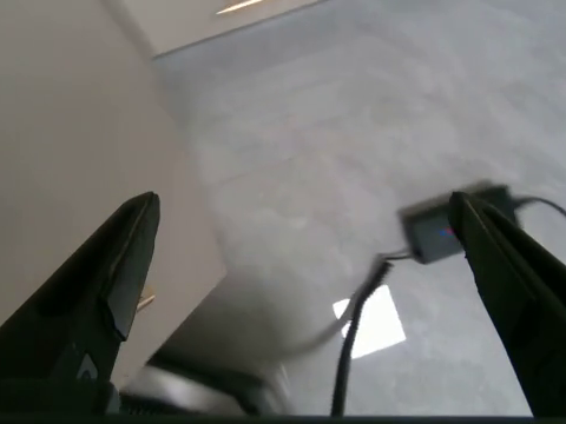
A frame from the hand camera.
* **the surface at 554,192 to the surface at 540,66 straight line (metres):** 0.26
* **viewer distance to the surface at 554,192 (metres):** 0.80
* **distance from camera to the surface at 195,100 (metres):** 0.76
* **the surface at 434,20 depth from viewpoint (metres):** 0.78
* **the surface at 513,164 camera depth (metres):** 0.79
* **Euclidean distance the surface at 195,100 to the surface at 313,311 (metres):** 0.48
